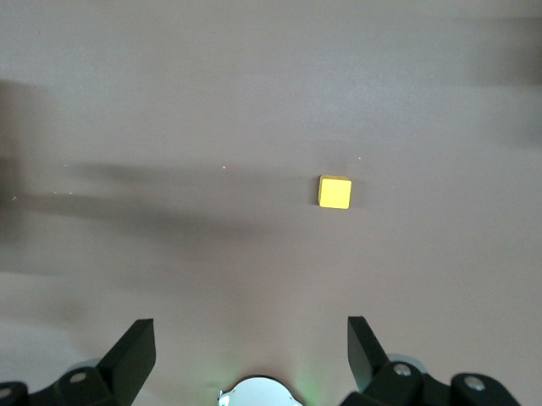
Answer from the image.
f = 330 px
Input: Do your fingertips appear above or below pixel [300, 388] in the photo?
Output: above
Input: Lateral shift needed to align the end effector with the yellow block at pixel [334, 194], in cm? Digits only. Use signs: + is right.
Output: 11.8
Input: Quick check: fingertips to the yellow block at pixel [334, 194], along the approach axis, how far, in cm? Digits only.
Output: 39.7
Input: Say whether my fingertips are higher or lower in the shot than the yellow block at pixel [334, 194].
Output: lower
